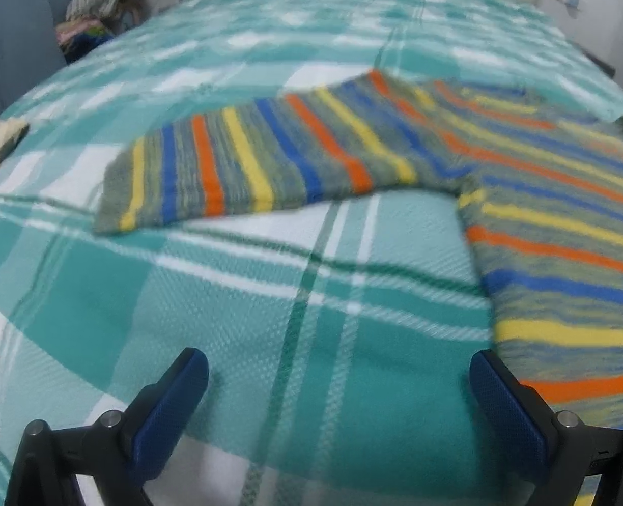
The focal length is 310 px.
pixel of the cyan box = not in the image
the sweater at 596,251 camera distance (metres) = 0.136
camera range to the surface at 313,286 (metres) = 0.141
